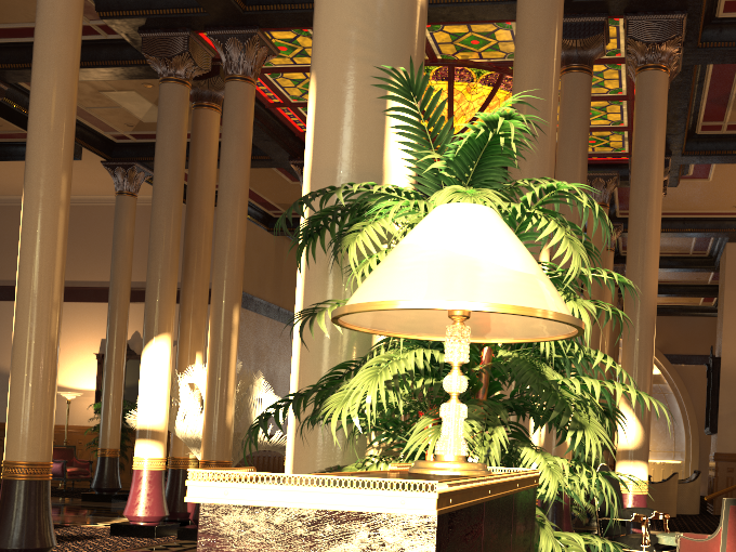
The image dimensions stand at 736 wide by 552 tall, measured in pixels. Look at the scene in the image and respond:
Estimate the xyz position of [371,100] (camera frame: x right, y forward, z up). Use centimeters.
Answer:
(1, 291, 51)

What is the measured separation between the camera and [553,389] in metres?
2.23

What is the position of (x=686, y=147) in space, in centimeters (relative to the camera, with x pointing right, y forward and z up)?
(493, 1468, 200)

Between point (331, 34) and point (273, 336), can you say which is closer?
point (331, 34)

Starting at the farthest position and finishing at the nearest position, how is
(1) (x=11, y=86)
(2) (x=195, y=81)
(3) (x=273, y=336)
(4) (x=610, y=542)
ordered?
(3) (x=273, y=336)
(1) (x=11, y=86)
(2) (x=195, y=81)
(4) (x=610, y=542)

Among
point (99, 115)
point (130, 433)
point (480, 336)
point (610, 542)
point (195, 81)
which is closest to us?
point (480, 336)

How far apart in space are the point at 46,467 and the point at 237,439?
4.01 meters

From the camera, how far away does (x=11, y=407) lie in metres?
7.78

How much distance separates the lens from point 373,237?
226 cm

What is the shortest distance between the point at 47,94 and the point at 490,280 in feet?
24.4

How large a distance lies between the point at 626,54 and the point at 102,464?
11051mm

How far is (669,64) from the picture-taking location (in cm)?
1038

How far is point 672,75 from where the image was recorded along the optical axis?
1120cm

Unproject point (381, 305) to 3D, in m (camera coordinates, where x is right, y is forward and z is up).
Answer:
(0.02, 1.41, -0.05)

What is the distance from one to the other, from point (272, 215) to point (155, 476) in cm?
1126

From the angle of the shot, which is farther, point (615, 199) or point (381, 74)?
point (615, 199)

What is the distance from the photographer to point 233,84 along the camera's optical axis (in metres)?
11.7

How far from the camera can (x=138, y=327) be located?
824 inches

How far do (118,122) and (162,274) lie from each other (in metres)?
5.66

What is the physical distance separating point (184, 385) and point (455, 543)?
11.0 metres

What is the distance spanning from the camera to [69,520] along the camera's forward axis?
42.0ft

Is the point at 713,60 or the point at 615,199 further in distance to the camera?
the point at 615,199

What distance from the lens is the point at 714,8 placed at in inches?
419
